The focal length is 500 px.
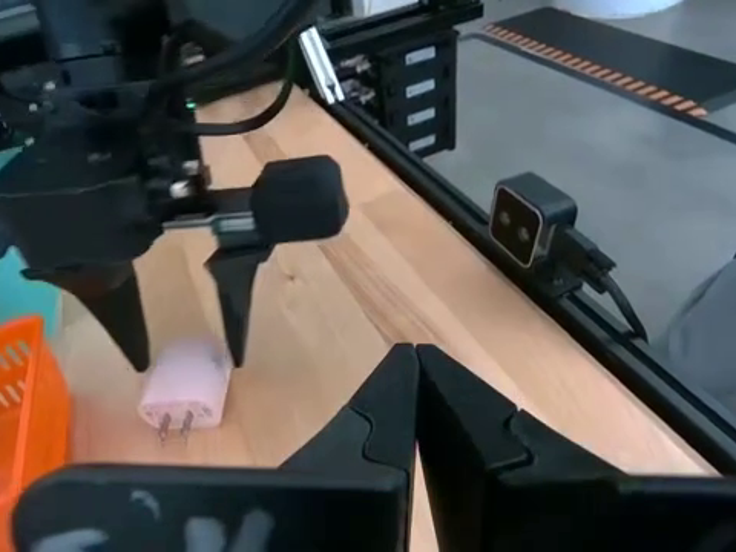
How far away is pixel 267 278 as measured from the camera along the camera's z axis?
1.165 feet

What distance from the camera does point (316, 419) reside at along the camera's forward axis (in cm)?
26.6

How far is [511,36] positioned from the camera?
9.436 feet

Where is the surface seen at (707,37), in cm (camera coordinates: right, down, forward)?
(169.6, -119.2, 251.7)

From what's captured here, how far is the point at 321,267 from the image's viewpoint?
35.8cm

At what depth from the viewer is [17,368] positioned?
0.276 meters

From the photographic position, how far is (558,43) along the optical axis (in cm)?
271.2

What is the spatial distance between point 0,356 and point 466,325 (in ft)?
0.881

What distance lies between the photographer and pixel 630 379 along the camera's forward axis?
0.265m

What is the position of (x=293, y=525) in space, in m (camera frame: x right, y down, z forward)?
(-0.005, 0.018, 0.035)

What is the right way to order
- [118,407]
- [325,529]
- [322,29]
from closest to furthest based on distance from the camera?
[325,529] → [118,407] → [322,29]

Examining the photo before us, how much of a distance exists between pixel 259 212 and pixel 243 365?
9.6cm

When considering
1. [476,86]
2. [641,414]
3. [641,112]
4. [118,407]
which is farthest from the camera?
[476,86]

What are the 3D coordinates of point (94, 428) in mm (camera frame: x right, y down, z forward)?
(-157, 87, 276)

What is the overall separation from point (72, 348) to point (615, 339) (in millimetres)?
341

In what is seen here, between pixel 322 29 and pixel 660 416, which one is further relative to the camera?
pixel 322 29

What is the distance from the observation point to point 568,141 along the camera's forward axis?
1.945 m

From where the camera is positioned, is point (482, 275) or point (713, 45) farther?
point (713, 45)

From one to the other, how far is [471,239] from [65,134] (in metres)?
0.260

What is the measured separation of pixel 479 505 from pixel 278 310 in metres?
0.279

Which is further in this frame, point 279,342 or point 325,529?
point 279,342

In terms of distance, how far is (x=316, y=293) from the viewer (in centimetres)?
33.9

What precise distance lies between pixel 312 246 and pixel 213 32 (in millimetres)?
201
